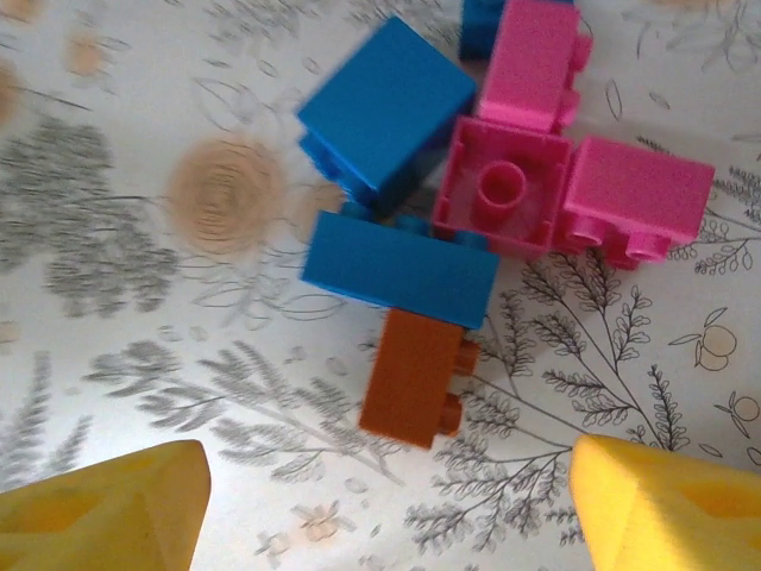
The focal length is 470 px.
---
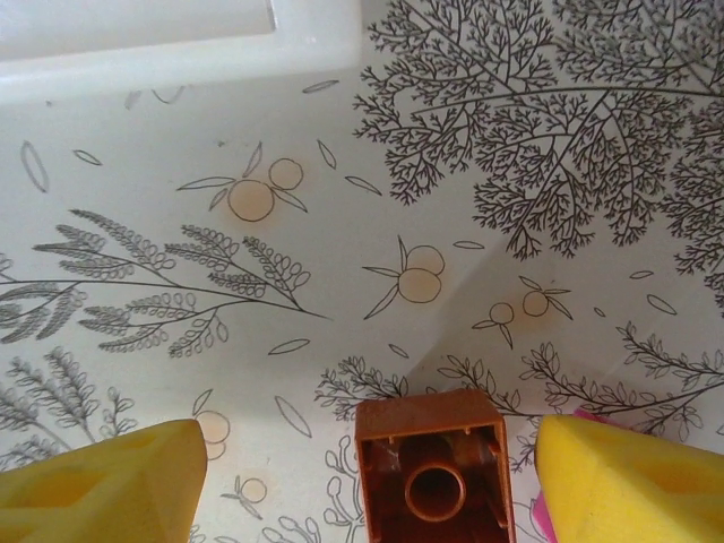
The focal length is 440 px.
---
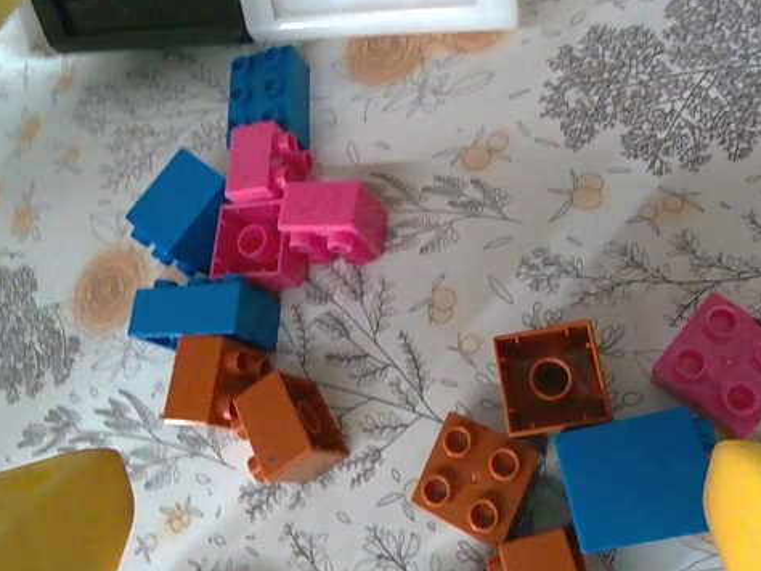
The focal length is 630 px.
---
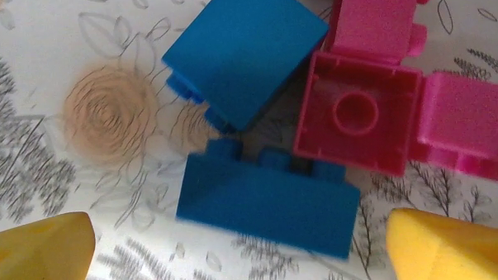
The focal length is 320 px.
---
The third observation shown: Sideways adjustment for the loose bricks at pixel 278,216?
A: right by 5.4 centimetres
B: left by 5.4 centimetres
B

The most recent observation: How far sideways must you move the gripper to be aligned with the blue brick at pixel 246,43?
Right by 0.2 centimetres

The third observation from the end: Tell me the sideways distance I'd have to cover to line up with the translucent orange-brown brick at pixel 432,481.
Right by 1.4 centimetres

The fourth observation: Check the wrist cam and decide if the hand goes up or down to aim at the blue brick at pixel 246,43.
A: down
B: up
B

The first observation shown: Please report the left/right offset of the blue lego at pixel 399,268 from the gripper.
Right by 0.3 centimetres

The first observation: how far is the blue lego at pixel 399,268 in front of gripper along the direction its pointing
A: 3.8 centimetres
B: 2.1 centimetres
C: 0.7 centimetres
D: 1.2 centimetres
A

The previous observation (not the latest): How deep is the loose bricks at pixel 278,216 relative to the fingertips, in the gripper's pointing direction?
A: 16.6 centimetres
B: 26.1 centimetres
A

